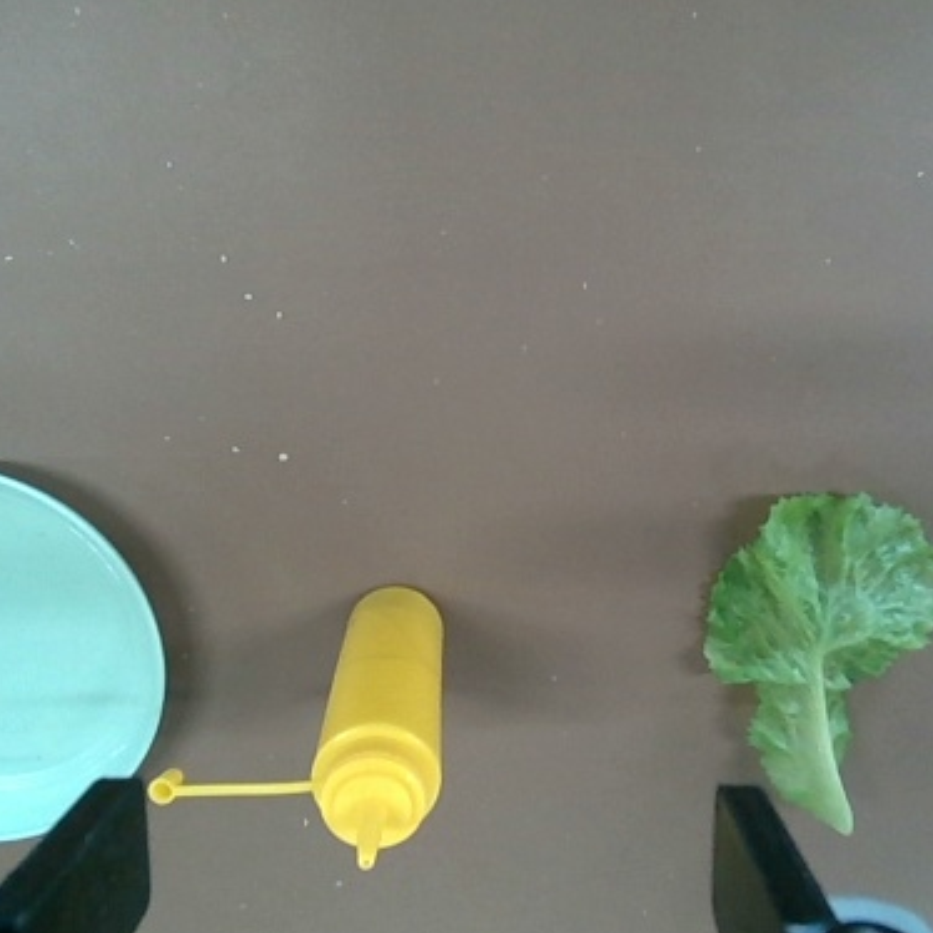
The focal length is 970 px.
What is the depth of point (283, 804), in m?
0.51
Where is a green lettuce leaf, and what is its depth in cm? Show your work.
Location: (836, 589)
Endpoints: (761, 755), (872, 502)
Span in the image = √((872 - 761)² + (755 - 502)²) = 276 px
True span ≈ 13.9 cm
Depth = focal length × true span / span in the image = 970 × 13.9 / 276 = 48.9 cm
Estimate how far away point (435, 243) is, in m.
0.44
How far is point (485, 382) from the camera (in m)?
0.45
